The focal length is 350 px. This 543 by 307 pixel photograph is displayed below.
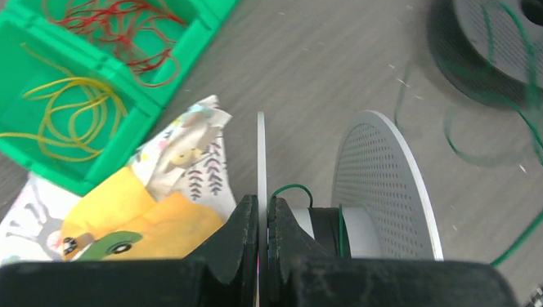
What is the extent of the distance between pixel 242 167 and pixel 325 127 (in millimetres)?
108

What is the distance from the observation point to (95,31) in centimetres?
42.9

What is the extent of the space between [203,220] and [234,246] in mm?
272

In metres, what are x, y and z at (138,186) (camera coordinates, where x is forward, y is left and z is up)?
(0.365, 0.138, -0.035)

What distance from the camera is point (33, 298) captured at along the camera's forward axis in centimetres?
3.1

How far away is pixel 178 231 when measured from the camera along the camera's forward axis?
335 millimetres

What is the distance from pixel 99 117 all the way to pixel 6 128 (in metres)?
0.097

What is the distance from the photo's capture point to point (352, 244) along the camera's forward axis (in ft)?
0.594

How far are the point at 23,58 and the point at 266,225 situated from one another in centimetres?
41.2

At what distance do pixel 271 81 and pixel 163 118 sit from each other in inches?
5.40

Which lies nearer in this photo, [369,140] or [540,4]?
[369,140]

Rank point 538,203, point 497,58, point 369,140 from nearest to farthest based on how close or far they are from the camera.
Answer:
point 369,140
point 497,58
point 538,203

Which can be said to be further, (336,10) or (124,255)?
(336,10)

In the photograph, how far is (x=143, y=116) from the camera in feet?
1.236

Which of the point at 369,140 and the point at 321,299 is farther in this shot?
the point at 369,140

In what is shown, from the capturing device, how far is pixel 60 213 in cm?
34.5

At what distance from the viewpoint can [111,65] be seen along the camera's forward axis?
34.4 cm

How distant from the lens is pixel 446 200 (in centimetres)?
40.5

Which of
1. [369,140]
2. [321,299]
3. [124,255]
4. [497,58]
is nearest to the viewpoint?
[321,299]

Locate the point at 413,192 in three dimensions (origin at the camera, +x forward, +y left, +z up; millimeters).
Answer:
(146, -59, -16)

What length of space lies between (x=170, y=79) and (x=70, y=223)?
6.80 inches

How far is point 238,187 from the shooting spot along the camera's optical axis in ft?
1.318

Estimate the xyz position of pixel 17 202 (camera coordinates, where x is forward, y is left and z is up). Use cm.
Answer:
(36.0, 26.5, -5.2)
